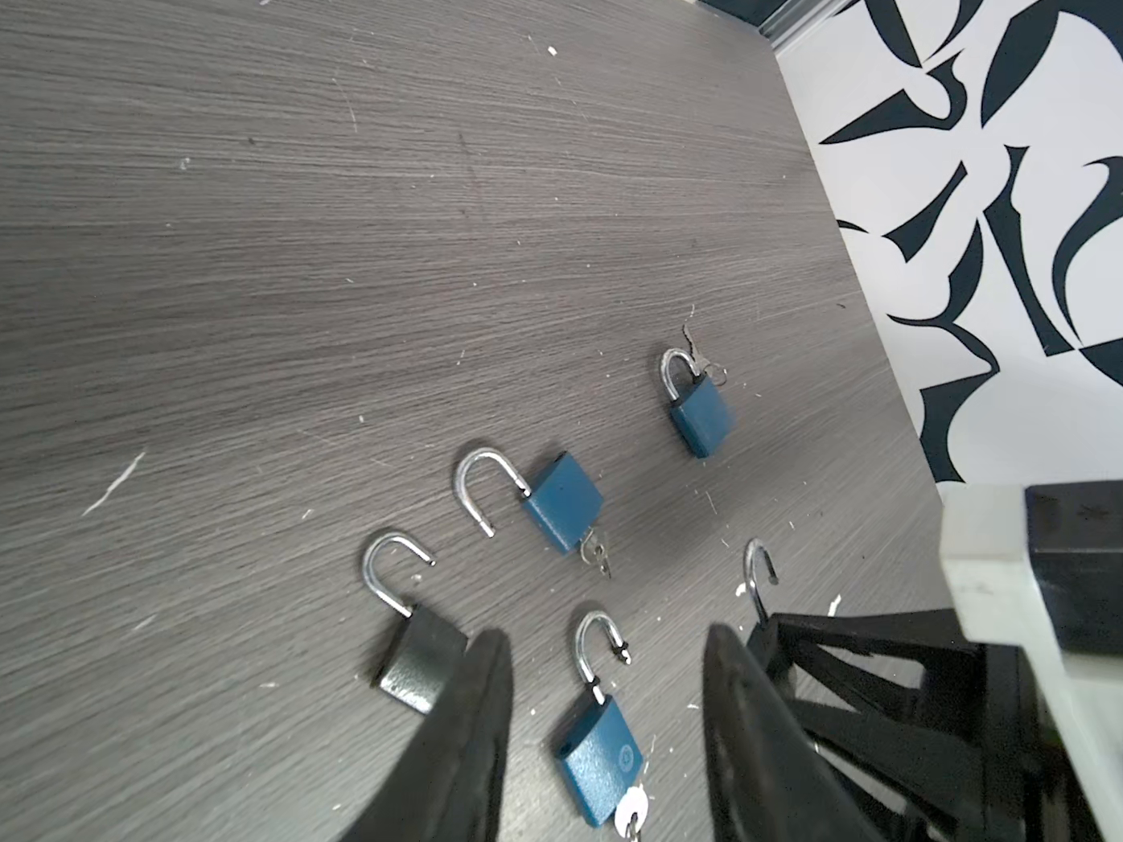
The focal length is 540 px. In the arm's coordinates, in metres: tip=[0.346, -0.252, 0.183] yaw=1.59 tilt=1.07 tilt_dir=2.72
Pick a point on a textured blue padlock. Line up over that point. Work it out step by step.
Textured blue padlock: pixel (598, 761)
Spot straight below the gripper: (334, 648)
Offset right in the image: about 0.124 m
Offset up in the image: about -0.047 m
Image right, in the arm's axes = (cos(yaw), sin(yaw)) = (cos(1.59), sin(1.59)) = (-0.019, 1.000)
Image up, in the arm's axes = (-sin(yaw), cos(yaw)) = (-1.000, -0.019)
Move = offset right * image right + offset up * image up = 0.124 * (-0.019, 1.000) + (-0.047) * (-1.000, -0.019) = (0.045, 0.125) m
Target = tip + move = (0.346, -0.252) + (0.045, 0.125) = (0.391, -0.127) m
Length of the move = sqrt(0.045^2 + 0.125^2) = 0.133 m
Lined up before the move (within 0.02 m)? 0.133 >= 0.02, so no
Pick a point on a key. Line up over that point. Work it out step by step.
Key: pixel (632, 807)
Spot straight below the gripper: (334, 648)
Offset right in the image: about 0.150 m
Offset up in the image: about -0.069 m
Image right, in the arm's axes = (cos(yaw), sin(yaw)) = (cos(1.59), sin(1.59)) = (-0.019, 1.000)
Image up, in the arm's axes = (-sin(yaw), cos(yaw)) = (-1.000, -0.019)
Move = offset right * image right + offset up * image up = 0.150 * (-0.019, 1.000) + (-0.069) * (-1.000, -0.019) = (0.066, 0.151) m
Target = tip + move = (0.346, -0.252) + (0.066, 0.151) = (0.412, -0.101) m
Length of the move = sqrt(0.066^2 + 0.151^2) = 0.165 m
Lined up before the move (within 0.02 m)? 0.165 >= 0.02, so no
